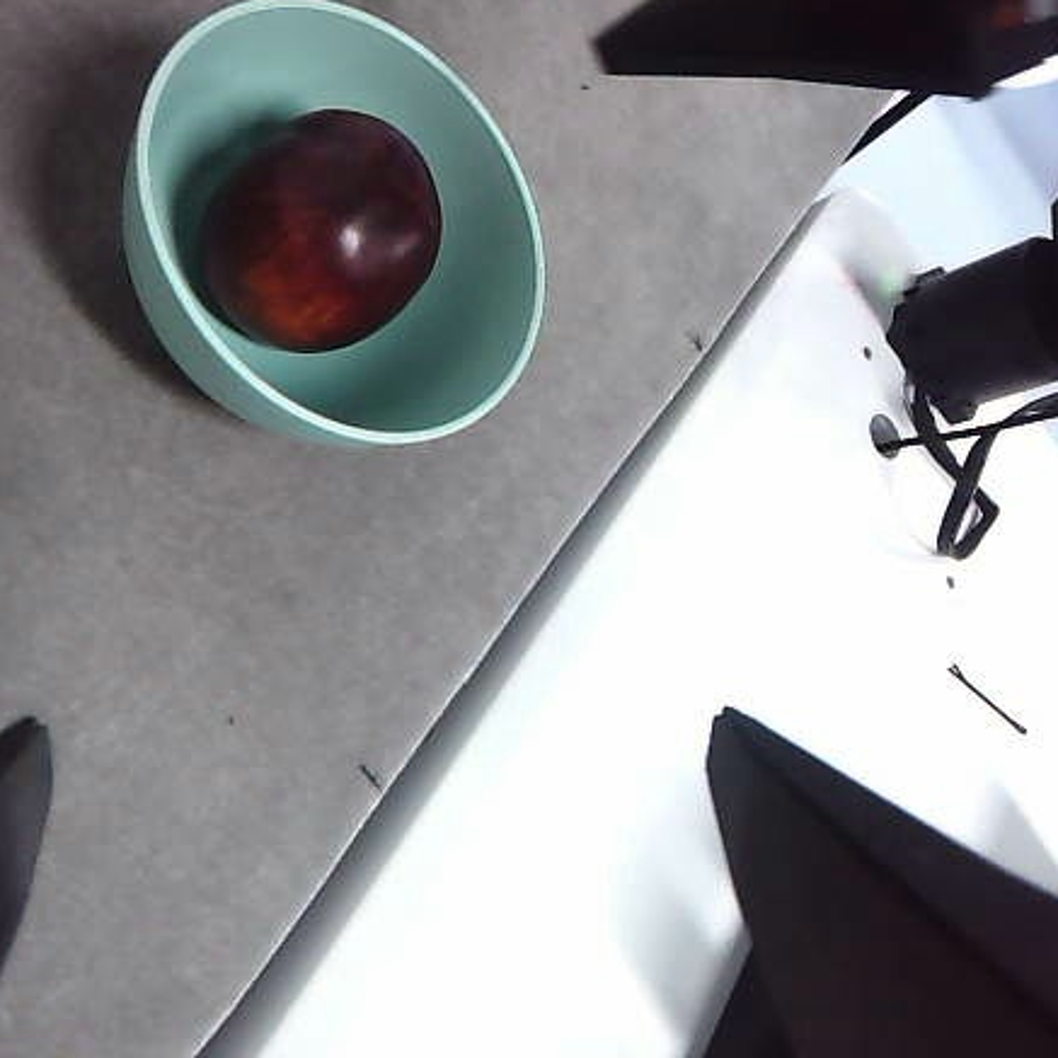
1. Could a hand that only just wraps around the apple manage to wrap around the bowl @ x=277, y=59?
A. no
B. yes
A
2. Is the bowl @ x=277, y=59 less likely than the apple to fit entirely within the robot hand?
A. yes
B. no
A
